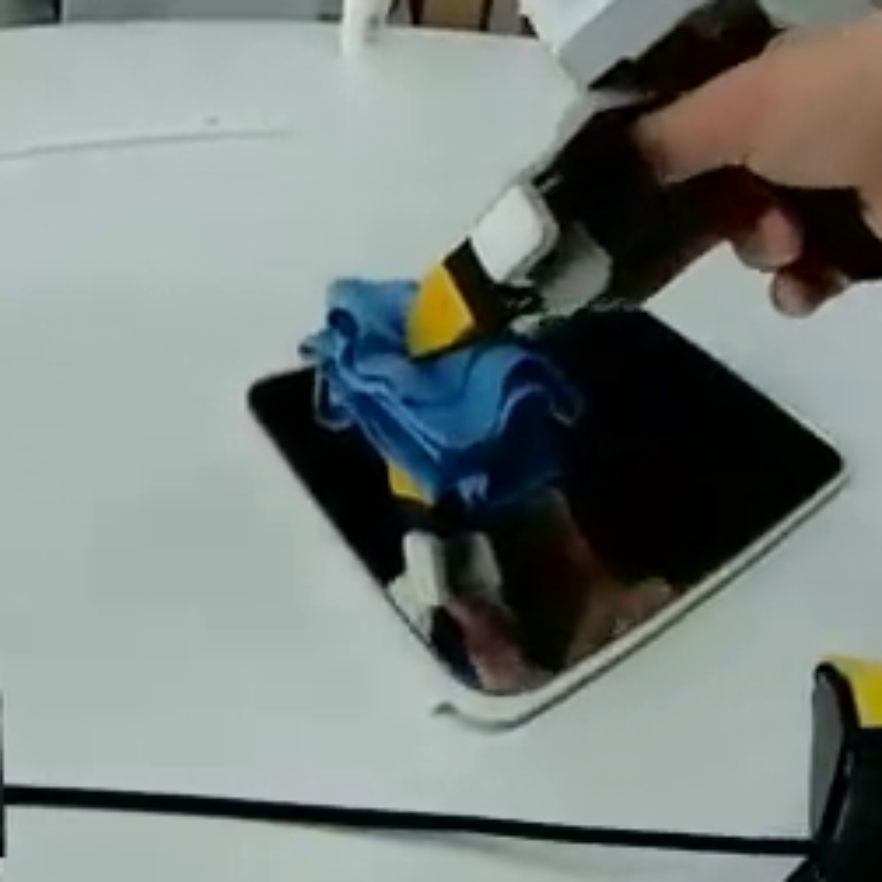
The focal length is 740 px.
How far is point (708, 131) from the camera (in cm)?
19.2
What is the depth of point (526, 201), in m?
0.222
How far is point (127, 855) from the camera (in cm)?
14.9
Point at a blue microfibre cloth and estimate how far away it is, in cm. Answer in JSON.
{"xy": [474, 418], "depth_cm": 25.6}
